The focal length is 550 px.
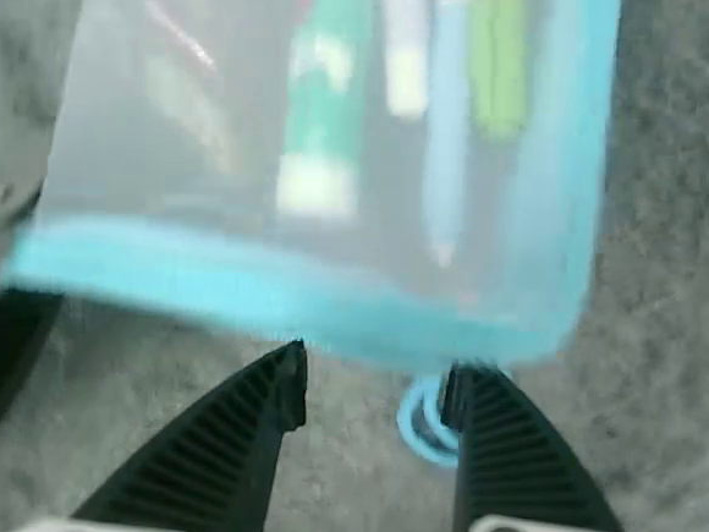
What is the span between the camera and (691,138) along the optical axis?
0.21 m

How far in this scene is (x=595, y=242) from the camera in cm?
22.4

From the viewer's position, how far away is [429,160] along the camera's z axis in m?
0.20

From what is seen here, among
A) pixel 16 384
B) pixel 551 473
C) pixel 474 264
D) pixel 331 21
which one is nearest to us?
pixel 551 473

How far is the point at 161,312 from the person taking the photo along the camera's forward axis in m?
0.23

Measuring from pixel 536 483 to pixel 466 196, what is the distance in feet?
0.45

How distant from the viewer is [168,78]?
201 millimetres

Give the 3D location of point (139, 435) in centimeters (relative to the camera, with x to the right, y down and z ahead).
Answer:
(-9.5, 7.5, 24.3)

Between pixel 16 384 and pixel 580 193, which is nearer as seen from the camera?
pixel 16 384

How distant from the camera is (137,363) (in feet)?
0.76

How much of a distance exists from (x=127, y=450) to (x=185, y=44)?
0.17 meters

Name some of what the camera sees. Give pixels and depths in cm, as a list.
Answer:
- stationery (330, 89): 19.9 cm

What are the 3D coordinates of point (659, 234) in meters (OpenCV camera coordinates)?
(0.123, -0.013, 0.224)

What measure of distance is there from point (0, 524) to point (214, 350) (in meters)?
0.14

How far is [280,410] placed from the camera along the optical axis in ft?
0.37

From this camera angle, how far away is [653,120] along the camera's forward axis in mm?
211

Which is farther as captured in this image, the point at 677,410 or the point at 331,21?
the point at 677,410

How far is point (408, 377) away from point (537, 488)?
0.15 metres
